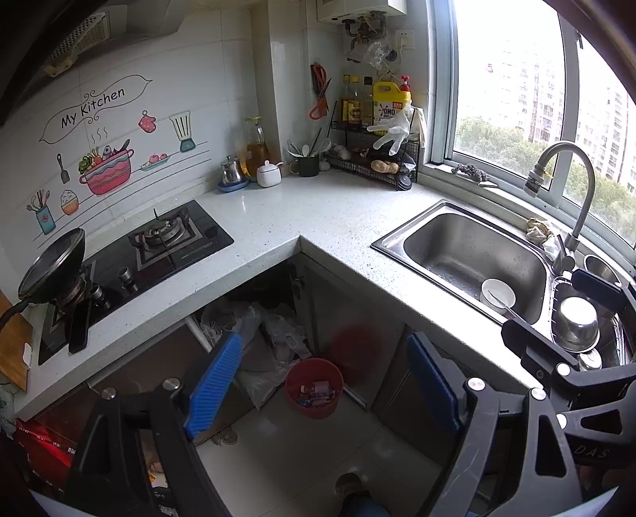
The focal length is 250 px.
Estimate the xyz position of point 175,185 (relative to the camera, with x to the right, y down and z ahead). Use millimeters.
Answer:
(-548, -307, 760)

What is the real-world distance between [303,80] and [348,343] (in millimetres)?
943

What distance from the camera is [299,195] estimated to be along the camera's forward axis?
76.5 centimetres

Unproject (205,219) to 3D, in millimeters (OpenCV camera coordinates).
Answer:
(-346, -145, 664)

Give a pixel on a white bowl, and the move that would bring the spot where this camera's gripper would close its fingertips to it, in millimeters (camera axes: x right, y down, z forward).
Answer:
[498, 293], offset (510, 40, 427)

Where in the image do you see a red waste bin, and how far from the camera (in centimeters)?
(314, 388), 93.1 centimeters

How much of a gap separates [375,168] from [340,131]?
33.2 cm

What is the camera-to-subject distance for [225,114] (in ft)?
2.448

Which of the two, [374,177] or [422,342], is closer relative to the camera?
[422,342]

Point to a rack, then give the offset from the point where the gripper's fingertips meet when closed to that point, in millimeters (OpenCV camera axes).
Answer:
(374, 159), offset (192, -420, 663)

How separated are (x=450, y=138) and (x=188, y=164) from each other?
3.208 feet

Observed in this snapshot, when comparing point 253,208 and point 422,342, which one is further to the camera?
point 253,208

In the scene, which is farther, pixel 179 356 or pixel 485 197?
pixel 485 197

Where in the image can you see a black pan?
(52, 259)

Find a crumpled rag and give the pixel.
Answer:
(539, 231)

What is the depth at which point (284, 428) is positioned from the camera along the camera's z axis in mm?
877

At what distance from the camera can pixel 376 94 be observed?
2.214ft

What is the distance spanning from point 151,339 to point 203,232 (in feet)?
1.042

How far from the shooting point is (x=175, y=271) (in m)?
0.496

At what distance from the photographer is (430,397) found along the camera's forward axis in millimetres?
79

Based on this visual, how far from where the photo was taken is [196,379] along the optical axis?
7.4cm

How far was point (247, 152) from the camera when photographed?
2.814ft

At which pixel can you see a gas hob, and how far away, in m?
(159,247), 0.563 m
